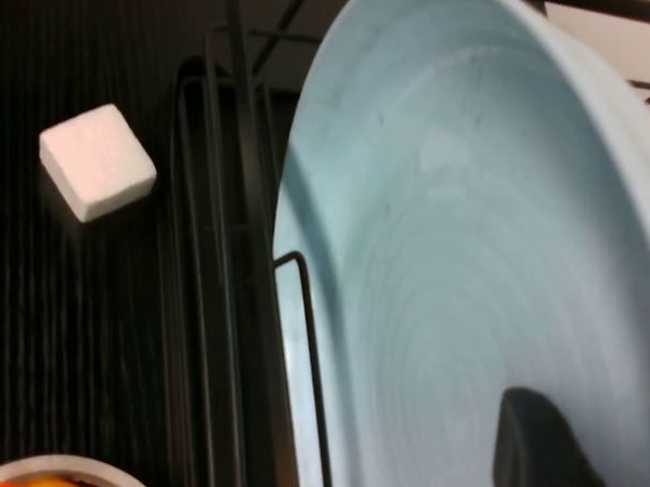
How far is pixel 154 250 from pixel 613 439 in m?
0.23

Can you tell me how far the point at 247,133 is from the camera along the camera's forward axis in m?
0.20

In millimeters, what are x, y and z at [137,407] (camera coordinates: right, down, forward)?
(-81, 71, 283)

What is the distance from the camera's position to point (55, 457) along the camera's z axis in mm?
244

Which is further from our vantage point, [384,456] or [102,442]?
[102,442]

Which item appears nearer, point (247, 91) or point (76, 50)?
point (247, 91)

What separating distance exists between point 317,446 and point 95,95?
190 millimetres

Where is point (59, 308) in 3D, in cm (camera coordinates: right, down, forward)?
(-11.3, 2.8, 27.9)

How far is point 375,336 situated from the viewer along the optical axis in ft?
0.72

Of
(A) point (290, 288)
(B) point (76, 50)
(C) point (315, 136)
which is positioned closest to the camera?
(C) point (315, 136)

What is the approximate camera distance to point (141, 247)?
0.30 metres

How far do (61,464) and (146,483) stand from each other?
0.04m

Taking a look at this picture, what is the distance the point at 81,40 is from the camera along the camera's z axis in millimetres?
315

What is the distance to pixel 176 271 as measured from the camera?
11.65 inches

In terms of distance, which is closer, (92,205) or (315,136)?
(315,136)

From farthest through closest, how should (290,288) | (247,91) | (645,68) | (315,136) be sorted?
1. (645,68)
2. (290,288)
3. (315,136)
4. (247,91)

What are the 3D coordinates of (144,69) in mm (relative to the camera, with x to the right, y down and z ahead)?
(-88, -85, 326)

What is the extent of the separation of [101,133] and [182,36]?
87mm

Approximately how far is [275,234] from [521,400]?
0.17 meters

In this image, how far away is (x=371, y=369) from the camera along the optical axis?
0.22 meters

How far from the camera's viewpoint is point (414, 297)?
19.8 centimetres

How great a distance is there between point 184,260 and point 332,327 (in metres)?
0.09

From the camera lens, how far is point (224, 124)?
0.32 metres
